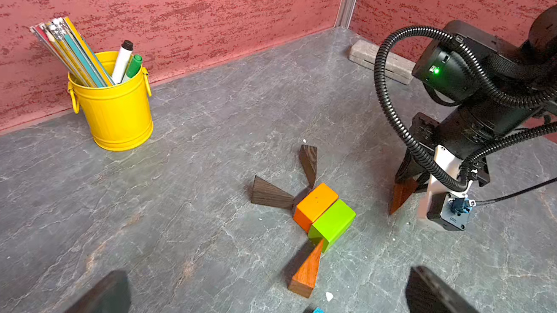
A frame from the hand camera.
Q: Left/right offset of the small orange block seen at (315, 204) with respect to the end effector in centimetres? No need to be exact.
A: right by 6cm
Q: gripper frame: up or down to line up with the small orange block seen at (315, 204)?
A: down
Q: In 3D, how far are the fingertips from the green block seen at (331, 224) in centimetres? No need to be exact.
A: 30cm
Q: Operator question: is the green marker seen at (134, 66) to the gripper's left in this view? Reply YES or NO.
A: YES
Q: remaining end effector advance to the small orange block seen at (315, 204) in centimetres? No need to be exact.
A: 24cm
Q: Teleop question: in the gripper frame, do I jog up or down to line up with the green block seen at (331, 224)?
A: down
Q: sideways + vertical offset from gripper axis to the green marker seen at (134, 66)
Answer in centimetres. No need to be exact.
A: left by 20cm, down by 3cm
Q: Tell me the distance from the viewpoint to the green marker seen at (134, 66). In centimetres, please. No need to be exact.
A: 42cm
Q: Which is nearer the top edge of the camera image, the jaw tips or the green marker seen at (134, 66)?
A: the green marker seen at (134, 66)
